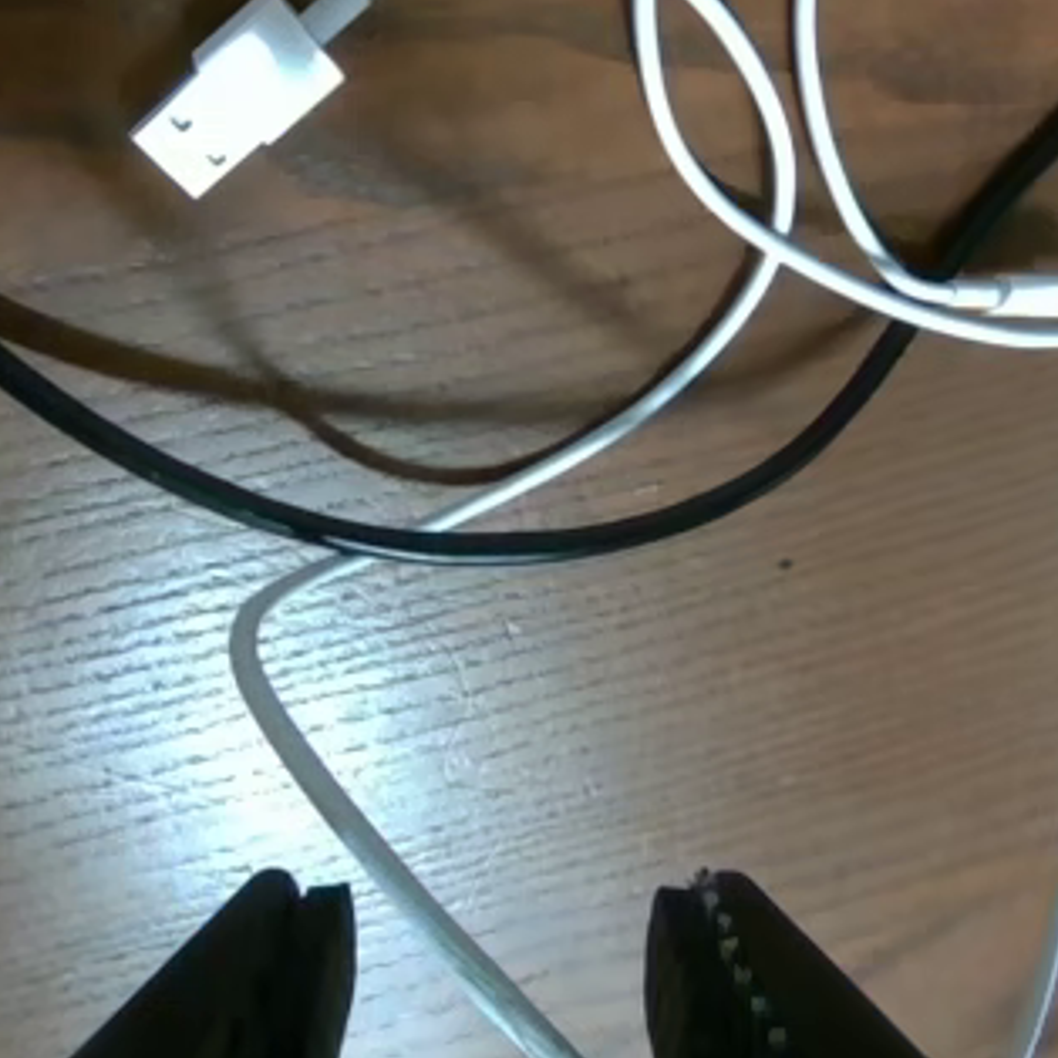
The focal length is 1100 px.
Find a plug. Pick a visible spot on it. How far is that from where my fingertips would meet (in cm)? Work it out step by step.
Where the fingertips would meet: pixel (491, 935), depth ≈ 9.5 cm
Plug: pixel (267, 72), depth ≈ 13.7 cm
Ahead = object depth - fingertip depth = 13.7 - 9.5 = 4.2 cm
Right of the fingertips ≈ -2.9 cm
Down from the fingertips ≈ -9.3 cm
Distance = √(ahead² + right² + down²) = √(4.2² + (-2.9)² + (-9.3)²) = 10.6 cm
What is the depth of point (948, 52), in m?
0.17
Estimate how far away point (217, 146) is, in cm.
14.0
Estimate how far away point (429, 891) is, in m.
0.21
